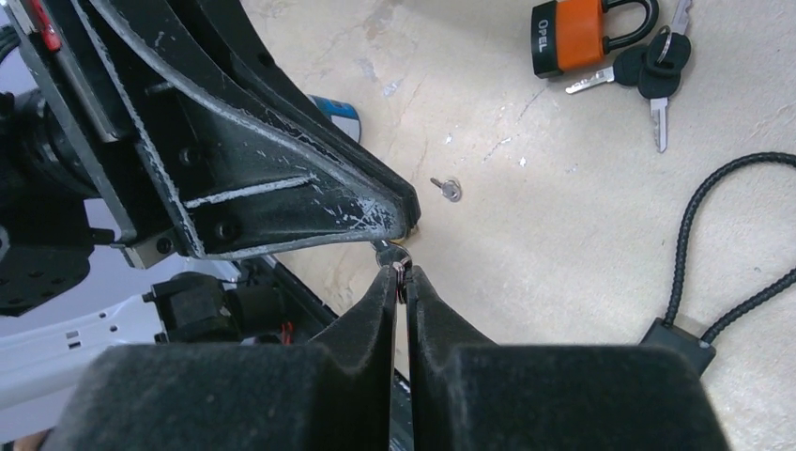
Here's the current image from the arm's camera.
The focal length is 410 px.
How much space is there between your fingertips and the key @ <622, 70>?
20.6 centimetres
